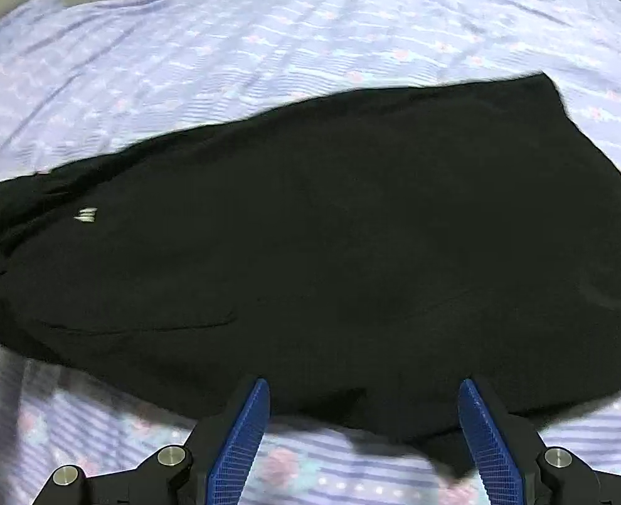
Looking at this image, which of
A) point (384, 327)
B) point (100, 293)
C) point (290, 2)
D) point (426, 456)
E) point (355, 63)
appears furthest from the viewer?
point (290, 2)

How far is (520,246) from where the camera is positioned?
0.204 m

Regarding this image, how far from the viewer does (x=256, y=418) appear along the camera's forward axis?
4.00 inches

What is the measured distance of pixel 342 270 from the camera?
21.2 centimetres

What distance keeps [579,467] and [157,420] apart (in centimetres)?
20.5

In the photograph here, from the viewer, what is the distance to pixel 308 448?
17.4 centimetres

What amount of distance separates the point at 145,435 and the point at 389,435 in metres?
0.136

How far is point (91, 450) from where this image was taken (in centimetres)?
18.6

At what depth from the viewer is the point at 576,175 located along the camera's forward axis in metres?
0.233

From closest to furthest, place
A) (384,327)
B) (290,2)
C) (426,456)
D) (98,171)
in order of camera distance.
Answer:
(426,456) < (384,327) < (98,171) < (290,2)

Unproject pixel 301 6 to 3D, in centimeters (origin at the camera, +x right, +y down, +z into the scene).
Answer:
(-3.0, -43.6, 58.5)

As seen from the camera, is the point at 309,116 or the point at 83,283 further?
the point at 309,116

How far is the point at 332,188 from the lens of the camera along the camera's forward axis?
0.827 ft

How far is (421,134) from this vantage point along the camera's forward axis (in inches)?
11.07

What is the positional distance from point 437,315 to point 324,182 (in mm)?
118

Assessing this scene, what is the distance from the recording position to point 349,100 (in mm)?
323

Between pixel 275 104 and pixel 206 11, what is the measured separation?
0.576 meters

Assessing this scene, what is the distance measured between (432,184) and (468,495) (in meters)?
0.191

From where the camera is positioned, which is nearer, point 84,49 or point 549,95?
point 549,95

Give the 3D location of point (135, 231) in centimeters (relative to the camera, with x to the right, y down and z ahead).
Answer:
(-12.5, -1.6, 25.4)

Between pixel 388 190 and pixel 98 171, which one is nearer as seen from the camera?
pixel 388 190

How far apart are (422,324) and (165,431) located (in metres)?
0.154

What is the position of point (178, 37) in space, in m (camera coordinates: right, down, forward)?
(-0.255, -0.395, 0.606)
